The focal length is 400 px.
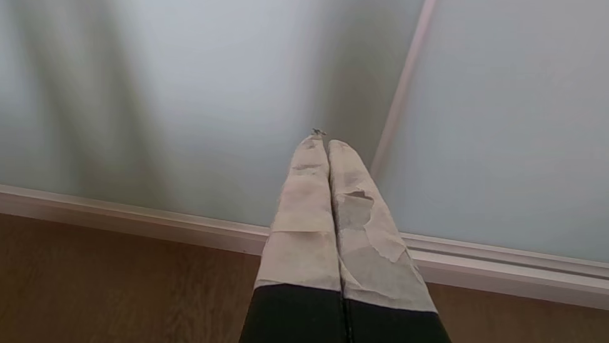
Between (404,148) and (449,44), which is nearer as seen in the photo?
(449,44)

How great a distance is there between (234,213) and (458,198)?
42.0cm

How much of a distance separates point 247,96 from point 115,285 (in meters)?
0.499

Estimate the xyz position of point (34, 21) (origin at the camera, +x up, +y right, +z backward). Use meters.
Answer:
(0.209, -0.376, -0.543)

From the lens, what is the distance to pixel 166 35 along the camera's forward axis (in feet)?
1.764

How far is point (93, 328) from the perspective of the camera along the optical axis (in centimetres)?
73.6

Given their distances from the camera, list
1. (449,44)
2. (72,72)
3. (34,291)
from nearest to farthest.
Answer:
(449,44), (72,72), (34,291)

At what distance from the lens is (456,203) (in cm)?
70.8

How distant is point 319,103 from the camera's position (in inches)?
23.19

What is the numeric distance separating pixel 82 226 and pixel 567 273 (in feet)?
3.450

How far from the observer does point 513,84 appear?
52.8 cm

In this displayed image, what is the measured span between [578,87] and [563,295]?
0.574 m

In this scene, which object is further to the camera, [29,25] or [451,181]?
[451,181]

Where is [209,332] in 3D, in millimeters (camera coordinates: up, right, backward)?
(-308, -183, -761)

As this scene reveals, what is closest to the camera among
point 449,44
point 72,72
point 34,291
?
point 449,44

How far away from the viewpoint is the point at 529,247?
0.787 m

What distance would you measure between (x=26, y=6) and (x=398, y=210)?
0.656 meters

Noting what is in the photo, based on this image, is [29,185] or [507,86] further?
[29,185]

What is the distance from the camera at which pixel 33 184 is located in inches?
32.76

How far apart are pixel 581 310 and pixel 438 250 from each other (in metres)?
0.394

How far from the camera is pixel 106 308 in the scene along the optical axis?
76.5cm

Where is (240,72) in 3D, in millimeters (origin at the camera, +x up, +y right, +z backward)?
(139, -91, -567)

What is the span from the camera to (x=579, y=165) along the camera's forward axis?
62.0 centimetres
